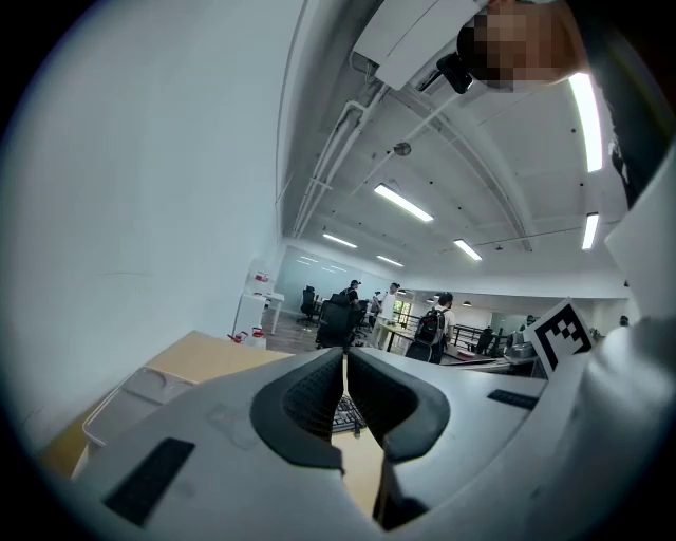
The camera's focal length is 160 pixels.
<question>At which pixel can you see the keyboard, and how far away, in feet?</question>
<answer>(345, 413), 1.4 feet</answer>
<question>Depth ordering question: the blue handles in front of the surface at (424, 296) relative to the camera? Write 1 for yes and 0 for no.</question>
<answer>Can't see any blue handles</answer>
